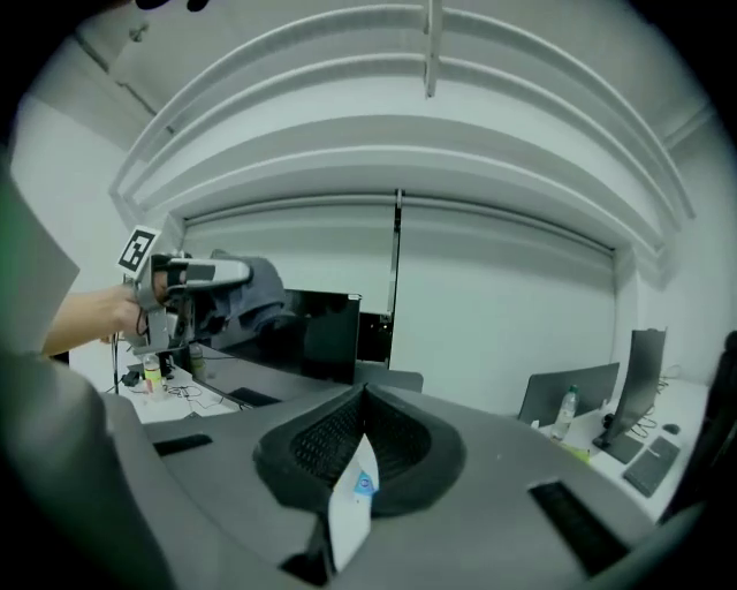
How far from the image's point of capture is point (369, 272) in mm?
813

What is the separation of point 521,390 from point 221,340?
4.222 ft

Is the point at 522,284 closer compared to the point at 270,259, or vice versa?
the point at 522,284

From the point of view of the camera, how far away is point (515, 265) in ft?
2.381

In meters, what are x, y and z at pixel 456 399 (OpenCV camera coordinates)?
(0.417, 0.483, 0.713)

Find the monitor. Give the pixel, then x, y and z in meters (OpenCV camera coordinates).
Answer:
(320, 333), at (-0.110, 0.081, 0.382)

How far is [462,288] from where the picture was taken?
75.4cm

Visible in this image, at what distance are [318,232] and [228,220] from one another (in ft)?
2.436

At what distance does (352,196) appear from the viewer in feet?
2.681

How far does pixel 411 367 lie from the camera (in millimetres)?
755

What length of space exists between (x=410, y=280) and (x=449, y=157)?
58.5 centimetres

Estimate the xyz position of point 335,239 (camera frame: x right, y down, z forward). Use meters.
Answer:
(-0.169, -0.298, 0.846)

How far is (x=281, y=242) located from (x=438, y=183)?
855 mm

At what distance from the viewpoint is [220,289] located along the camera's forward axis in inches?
6.96

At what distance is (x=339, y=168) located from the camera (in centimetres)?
66.5

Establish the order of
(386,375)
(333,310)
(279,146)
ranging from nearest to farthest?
(333,310)
(386,375)
(279,146)

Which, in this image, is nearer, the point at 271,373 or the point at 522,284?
the point at 271,373

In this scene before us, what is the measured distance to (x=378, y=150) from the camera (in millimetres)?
633
